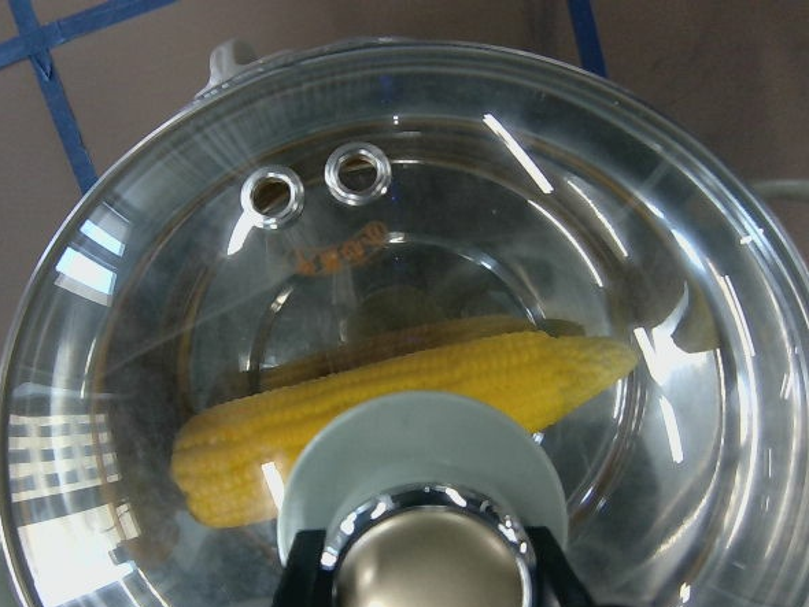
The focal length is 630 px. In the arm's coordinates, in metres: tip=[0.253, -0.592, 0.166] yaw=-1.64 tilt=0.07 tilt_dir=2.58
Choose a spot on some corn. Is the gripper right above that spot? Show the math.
Corn: pixel (532, 376)
Going straight down, the gripper lands at: (421, 562)
Error right in the image ≈ 0.043 m
Error up in the image ≈ 0.030 m
Image right, in the arm's axes = (cos(yaw), sin(yaw)) = (cos(-1.64), sin(-1.64)) = (-0.069, -0.998)
Image up, in the arm's axes = (-sin(yaw), cos(yaw)) = (0.998, -0.069)
Move = error right · image right + error up · image up = 0.043 · (-0.069, -0.998) + 0.030 · (0.998, -0.069) = (0.027, -0.045) m
New position = tip + move = (0.253, -0.592) + (0.027, -0.045) = (0.280, -0.637) m
Length of the move = √(0.027² + (-0.045)²) = 0.052 m
Lined up (within 0.02 m)? 0.052 ≥ 0.02, so no
